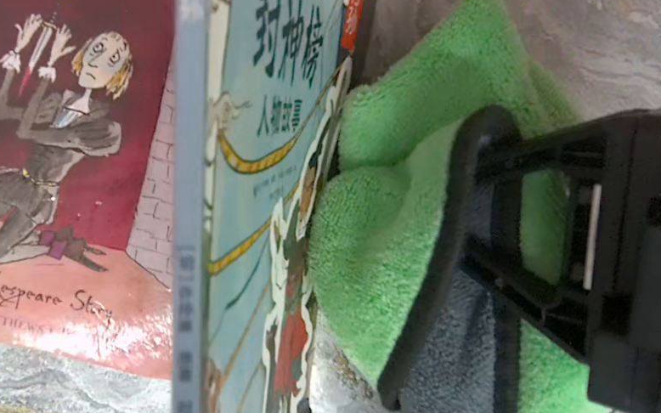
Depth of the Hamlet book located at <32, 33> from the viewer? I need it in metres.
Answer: 0.186 metres
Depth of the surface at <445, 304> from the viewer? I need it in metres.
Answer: 0.190 metres
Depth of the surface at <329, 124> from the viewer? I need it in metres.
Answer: 0.176 metres
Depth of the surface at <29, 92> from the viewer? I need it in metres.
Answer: 0.190 metres
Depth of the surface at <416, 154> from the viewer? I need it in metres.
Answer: 0.193 metres
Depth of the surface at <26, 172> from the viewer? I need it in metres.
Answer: 0.196 metres
